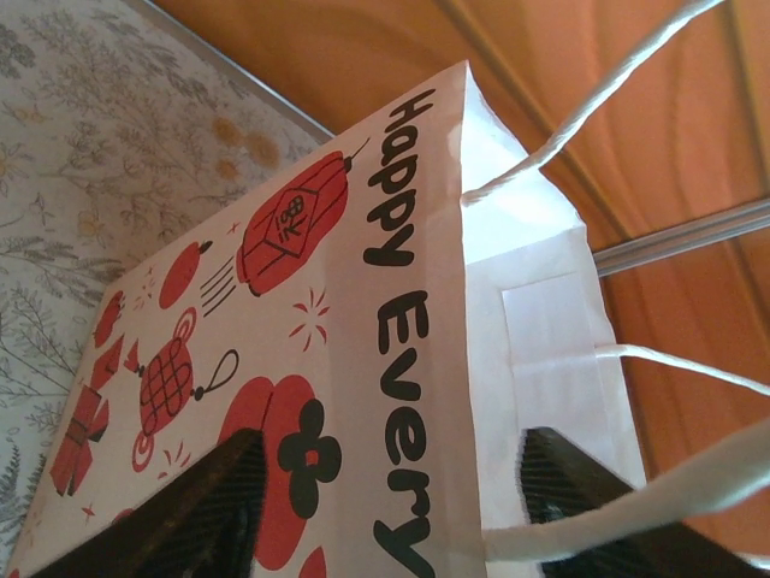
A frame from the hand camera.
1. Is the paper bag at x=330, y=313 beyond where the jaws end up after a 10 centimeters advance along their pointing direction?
no
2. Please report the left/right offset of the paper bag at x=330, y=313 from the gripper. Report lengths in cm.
left by 1.8 centimeters
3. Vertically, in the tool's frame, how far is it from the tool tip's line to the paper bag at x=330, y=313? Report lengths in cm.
up by 0.5 centimeters
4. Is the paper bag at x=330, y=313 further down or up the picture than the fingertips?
up
